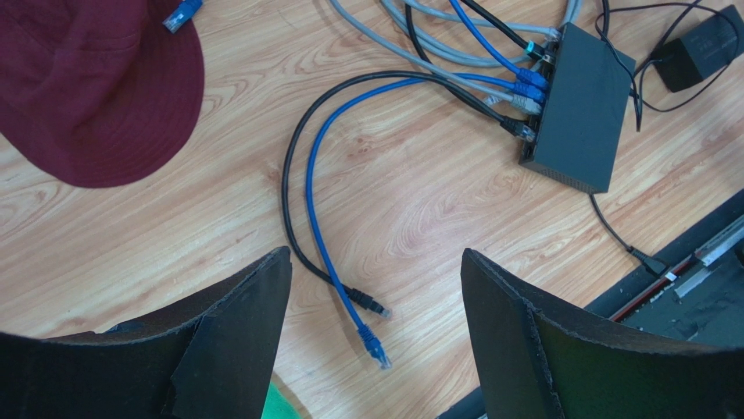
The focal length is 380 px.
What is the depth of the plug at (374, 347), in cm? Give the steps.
Real size ≈ 4.3 cm
Edges: (361, 327), (388, 368)
Size in the image = √((388 - 361)² + (368 - 327)²) = 49 px
Depth = focal length · real size / size in the image = 380 · 4.3 / 49 = 33.3 cm
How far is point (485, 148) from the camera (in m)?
0.411
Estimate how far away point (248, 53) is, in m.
0.372
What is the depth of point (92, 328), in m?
0.326
